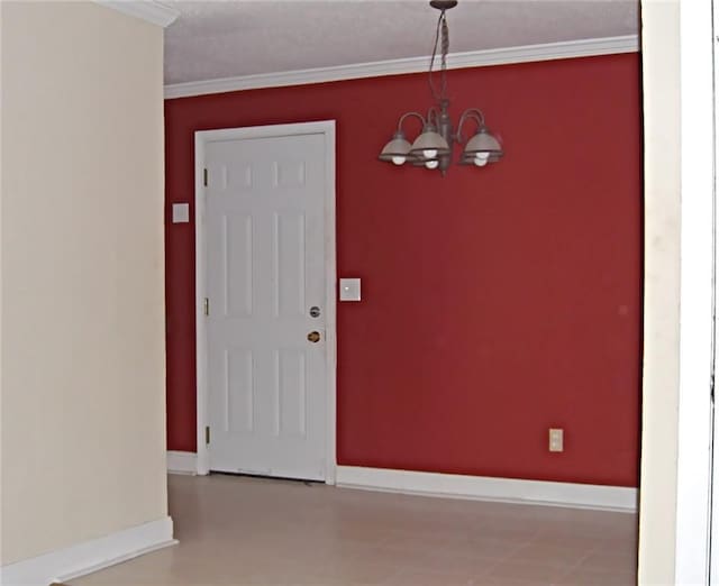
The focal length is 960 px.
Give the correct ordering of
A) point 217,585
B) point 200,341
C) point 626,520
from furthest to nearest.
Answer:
point 200,341, point 626,520, point 217,585

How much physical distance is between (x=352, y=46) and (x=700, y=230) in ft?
12.7

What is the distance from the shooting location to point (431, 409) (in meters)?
5.24

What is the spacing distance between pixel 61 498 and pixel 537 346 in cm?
250

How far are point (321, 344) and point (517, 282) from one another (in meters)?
1.19

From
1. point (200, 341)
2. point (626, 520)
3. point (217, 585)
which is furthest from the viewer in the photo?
point (200, 341)

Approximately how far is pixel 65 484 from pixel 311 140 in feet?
8.40

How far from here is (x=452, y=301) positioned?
519 cm

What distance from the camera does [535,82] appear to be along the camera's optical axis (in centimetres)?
501

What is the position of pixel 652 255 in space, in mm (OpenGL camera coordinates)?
(390, 50, -1286)

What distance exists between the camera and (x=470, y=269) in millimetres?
5148

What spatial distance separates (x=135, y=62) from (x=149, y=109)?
21 cm

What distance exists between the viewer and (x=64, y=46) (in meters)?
3.74

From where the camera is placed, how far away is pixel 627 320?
190 inches

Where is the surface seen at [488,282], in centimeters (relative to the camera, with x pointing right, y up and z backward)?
(68, 6, -511)

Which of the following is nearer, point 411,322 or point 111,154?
point 111,154

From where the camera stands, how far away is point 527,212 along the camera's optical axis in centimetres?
503

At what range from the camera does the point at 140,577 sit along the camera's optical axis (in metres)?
3.73

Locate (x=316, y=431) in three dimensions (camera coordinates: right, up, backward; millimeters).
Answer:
(-247, -793, -5512)

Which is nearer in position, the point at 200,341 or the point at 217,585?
the point at 217,585

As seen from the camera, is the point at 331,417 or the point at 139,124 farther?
the point at 331,417

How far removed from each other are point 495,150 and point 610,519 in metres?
1.87

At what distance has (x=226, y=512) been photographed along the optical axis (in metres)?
4.84
